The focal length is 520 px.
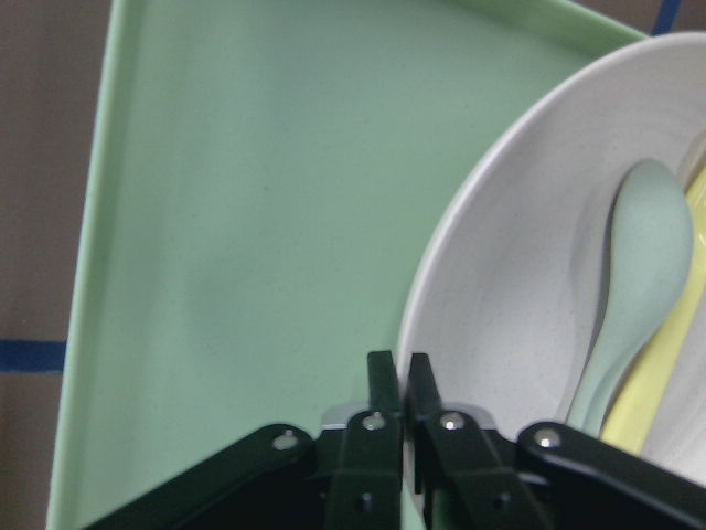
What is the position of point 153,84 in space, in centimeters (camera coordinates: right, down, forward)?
(-6.5, -5.6, 16.1)

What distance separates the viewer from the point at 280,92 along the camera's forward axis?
17.5 cm

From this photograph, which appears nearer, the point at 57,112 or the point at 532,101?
the point at 57,112

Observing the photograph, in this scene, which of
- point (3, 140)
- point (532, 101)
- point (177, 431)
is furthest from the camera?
point (532, 101)

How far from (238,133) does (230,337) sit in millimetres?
71

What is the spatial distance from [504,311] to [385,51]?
10.5 cm

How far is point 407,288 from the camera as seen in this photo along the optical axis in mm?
205

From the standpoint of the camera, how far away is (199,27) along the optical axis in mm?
162

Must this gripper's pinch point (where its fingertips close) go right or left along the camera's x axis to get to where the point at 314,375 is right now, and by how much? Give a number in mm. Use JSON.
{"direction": "left", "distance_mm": 29}

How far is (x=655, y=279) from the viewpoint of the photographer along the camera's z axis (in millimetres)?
202

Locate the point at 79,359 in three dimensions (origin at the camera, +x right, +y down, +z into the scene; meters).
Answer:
(-0.091, 0.031, 0.167)

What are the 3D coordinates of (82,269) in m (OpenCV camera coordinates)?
(-0.088, 0.002, 0.163)

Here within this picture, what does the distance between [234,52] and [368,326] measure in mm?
108

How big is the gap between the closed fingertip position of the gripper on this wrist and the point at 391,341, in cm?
4.7

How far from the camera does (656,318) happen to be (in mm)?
208

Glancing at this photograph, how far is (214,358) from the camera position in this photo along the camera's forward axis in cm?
18.2

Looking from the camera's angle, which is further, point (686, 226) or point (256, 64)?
point (686, 226)

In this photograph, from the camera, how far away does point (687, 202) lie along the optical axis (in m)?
0.204

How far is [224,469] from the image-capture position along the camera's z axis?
98 mm

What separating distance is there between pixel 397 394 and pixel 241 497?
0.156 ft

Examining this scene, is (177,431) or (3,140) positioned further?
(177,431)

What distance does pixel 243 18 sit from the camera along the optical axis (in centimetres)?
16.6

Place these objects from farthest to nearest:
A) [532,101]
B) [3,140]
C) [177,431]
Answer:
1. [532,101]
2. [177,431]
3. [3,140]

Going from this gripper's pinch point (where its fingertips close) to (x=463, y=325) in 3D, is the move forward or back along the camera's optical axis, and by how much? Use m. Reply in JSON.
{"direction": "forward", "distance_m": 0.027}

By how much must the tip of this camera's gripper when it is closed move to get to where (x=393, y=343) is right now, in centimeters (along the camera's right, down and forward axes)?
(0.1, -0.6, 4.7)

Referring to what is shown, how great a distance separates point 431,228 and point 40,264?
0.444ft

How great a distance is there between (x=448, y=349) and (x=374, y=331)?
0.032 metres
